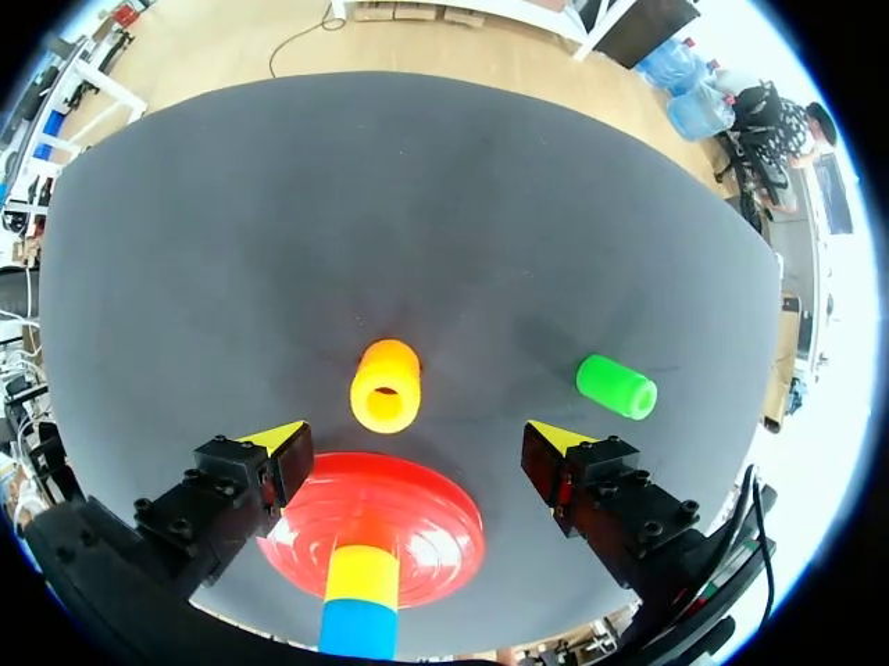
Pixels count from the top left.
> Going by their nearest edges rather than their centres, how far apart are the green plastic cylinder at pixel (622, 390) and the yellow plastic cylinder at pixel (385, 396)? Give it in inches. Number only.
3.9
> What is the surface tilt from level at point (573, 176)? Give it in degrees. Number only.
0
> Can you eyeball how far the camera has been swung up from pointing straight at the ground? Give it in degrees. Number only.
11
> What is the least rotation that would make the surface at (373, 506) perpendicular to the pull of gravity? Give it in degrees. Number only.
4
